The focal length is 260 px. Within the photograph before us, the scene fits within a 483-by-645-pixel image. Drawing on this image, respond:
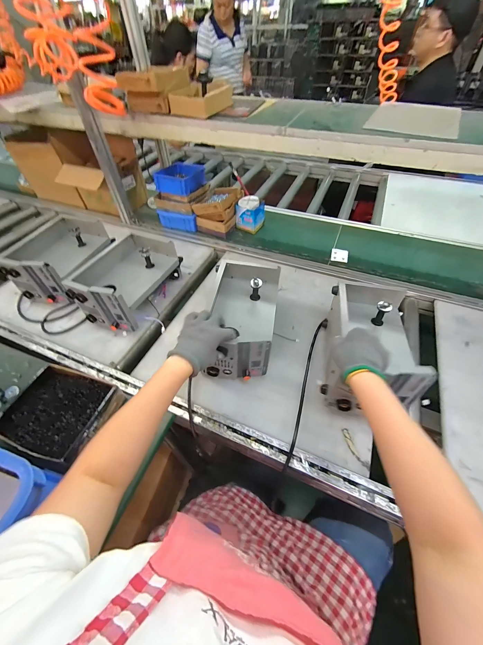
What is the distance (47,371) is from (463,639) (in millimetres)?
766

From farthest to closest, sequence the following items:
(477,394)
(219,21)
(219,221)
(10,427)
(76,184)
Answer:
(219,21) > (76,184) > (219,221) > (477,394) > (10,427)

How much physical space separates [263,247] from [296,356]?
51.2cm

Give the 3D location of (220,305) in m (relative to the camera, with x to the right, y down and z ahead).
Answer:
(-0.062, -0.051, 0.760)

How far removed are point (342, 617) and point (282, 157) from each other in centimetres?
194.5

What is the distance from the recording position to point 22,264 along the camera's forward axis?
0.73 m

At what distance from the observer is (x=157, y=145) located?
1.17 metres

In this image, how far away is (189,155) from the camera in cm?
175.1

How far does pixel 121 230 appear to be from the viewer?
1.10 m

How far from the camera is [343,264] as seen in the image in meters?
0.94

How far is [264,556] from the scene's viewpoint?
1.548 ft

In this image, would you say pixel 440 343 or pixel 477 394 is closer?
pixel 477 394

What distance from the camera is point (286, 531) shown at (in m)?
0.58

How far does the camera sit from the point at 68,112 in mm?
950

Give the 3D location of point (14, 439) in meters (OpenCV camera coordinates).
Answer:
(-0.458, 0.235, 0.516)

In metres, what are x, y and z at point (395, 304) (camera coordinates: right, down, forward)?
(0.394, -0.046, 0.654)

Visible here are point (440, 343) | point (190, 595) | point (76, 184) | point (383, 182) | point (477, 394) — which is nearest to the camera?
point (190, 595)

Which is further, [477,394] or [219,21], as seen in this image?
[219,21]

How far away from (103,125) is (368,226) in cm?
106.1

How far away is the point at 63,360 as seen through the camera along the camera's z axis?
0.70 metres

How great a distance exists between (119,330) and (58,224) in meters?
0.47

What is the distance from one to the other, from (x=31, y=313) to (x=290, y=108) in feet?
3.34

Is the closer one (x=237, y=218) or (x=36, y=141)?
(x=237, y=218)
